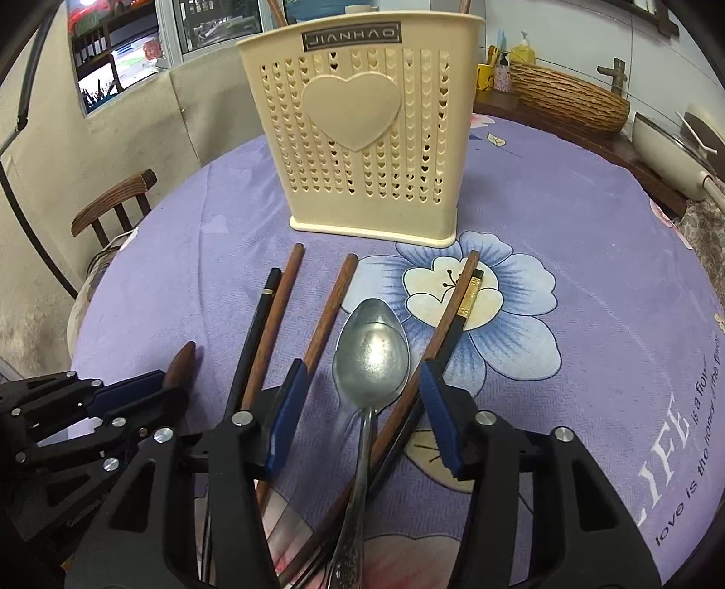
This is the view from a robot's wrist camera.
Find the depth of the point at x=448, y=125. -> 125 millimeters.
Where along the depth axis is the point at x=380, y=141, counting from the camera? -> 145 millimeters.
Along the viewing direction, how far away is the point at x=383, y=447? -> 110 millimeters.
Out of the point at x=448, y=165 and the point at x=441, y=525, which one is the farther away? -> The point at x=448, y=165.
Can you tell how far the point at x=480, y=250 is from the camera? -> 188 millimeters.
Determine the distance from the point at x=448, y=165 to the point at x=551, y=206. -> 156 millimeters.
